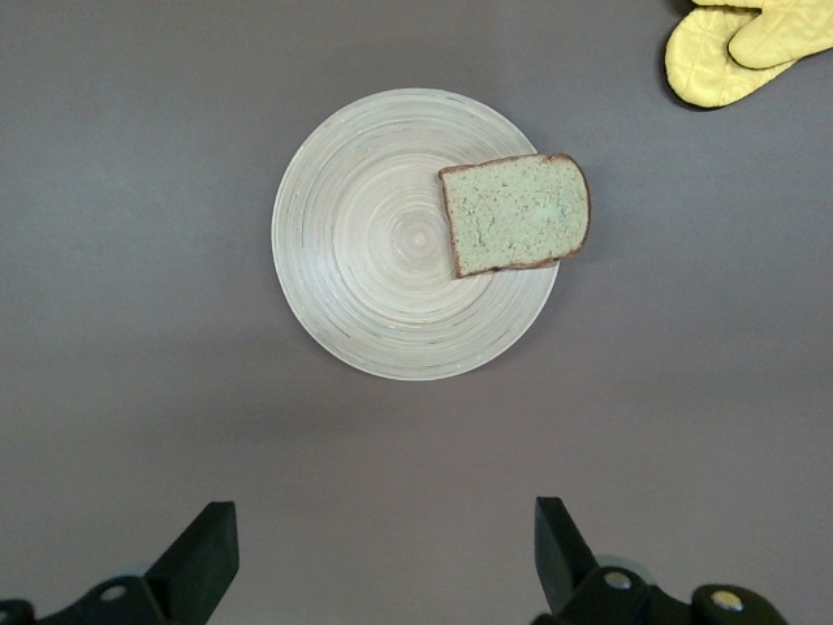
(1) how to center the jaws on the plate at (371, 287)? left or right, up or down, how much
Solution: 1.8 inches left; 2.4 inches up.
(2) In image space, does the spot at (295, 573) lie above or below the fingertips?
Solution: Below.
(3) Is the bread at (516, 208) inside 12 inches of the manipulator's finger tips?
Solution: No.
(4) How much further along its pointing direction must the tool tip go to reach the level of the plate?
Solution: ~15.8 inches.
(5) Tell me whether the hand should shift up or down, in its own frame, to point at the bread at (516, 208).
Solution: Up.
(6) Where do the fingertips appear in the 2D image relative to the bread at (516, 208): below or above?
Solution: Below.
